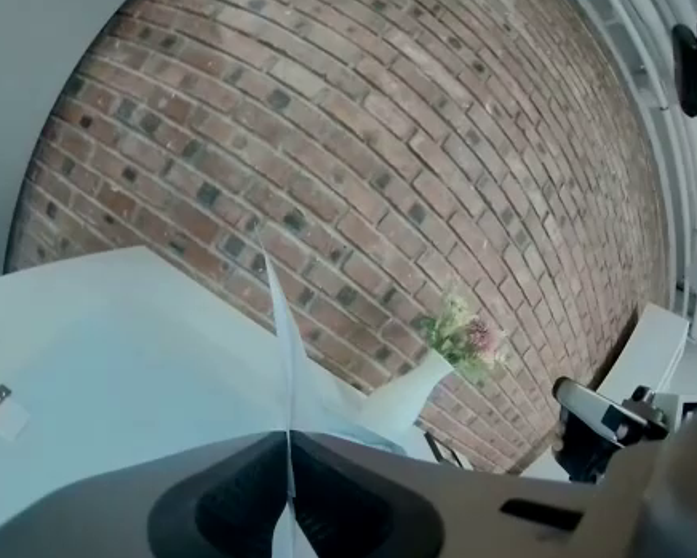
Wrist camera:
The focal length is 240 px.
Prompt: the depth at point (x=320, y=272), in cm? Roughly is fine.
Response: Roughly 52 centimetres.

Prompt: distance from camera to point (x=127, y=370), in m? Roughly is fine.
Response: Roughly 0.17 metres from the viewpoint.

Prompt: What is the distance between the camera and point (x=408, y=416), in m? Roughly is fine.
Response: It's 0.44 metres away.

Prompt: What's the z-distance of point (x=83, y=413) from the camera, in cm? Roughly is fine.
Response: The depth is 10 centimetres.

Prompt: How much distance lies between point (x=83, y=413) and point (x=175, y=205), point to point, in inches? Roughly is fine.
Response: Straight line: 17 inches.

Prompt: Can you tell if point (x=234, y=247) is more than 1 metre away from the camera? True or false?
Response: False

